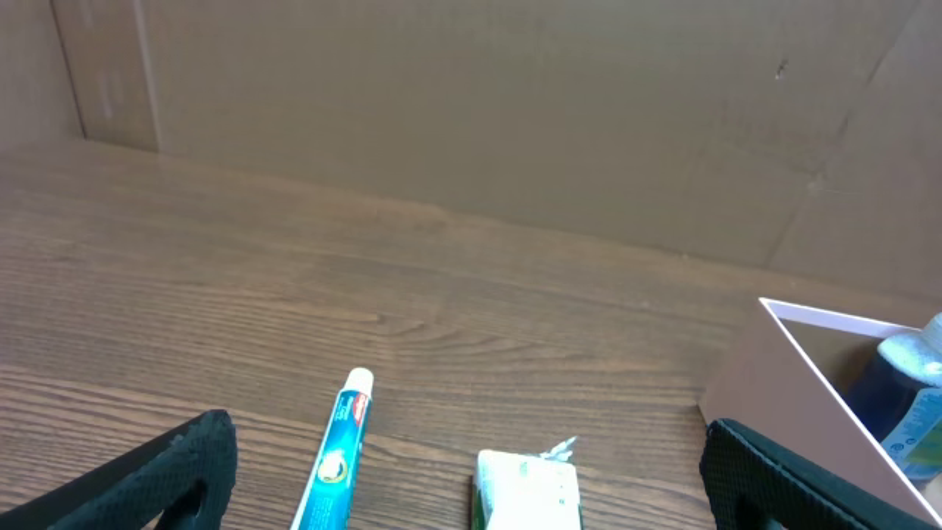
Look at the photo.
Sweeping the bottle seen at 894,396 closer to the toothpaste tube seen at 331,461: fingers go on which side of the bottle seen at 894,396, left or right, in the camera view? Right
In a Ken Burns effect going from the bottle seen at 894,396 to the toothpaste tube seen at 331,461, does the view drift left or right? Left
